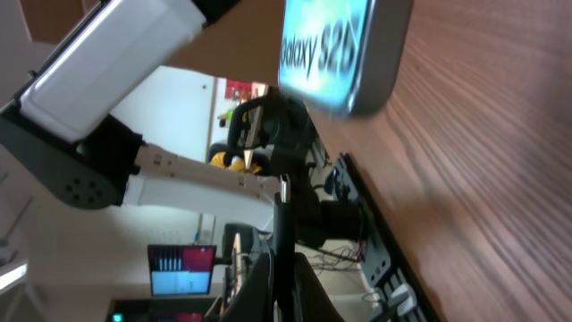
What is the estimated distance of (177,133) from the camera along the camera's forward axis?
8.226 ft

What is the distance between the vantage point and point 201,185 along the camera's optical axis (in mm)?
341

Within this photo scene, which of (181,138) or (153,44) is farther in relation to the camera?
(181,138)

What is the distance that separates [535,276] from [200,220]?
319.3 cm

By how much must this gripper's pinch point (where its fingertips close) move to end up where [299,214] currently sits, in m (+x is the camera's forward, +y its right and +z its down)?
(0.304, 0.023, 0.039)

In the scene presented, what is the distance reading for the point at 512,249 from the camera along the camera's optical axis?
0.257m

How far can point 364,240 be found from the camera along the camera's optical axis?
0.436 meters

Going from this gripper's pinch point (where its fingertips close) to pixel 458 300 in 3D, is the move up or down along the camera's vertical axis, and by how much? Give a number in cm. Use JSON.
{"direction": "down", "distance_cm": 11.3}

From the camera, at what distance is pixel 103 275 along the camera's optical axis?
3.367 meters

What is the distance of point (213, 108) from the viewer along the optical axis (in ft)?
8.051

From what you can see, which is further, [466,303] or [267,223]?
[267,223]

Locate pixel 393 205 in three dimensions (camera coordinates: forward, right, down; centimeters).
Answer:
(42.2, 16.1, 6.5)

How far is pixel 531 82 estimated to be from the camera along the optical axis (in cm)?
25.4

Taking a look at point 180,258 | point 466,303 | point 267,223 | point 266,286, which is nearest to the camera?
point 266,286

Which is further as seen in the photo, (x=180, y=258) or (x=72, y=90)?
(x=180, y=258)

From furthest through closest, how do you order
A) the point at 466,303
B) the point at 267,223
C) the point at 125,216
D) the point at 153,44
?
the point at 125,216, the point at 267,223, the point at 466,303, the point at 153,44

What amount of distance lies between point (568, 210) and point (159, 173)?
1.219 feet

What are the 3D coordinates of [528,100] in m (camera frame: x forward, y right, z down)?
(0.255, 0.218, -0.053)

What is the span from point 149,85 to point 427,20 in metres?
2.317

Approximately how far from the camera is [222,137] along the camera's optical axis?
2565mm

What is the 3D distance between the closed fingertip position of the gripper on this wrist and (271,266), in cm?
1.6

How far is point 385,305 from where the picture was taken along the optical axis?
0.368 metres

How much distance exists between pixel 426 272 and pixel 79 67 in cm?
41.7

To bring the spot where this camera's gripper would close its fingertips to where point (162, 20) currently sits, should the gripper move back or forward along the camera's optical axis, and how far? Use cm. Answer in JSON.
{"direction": "forward", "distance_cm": 12.5}

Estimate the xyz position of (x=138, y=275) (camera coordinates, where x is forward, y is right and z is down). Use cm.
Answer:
(346.5, -173.7, 139.0)

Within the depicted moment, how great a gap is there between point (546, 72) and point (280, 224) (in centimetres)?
29.0

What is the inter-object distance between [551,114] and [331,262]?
34.0 centimetres
